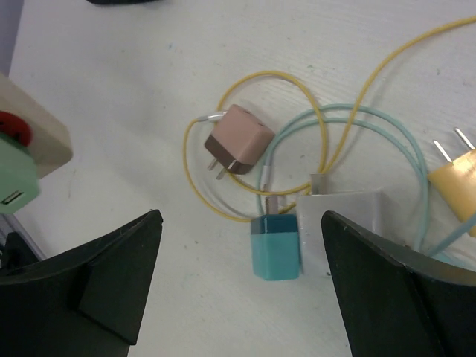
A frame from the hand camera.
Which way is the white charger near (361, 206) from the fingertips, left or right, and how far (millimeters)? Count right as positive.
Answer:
75
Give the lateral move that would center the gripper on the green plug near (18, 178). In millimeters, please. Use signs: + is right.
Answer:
-126
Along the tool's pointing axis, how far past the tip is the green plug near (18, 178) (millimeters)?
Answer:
25
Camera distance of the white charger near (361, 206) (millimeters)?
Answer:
184
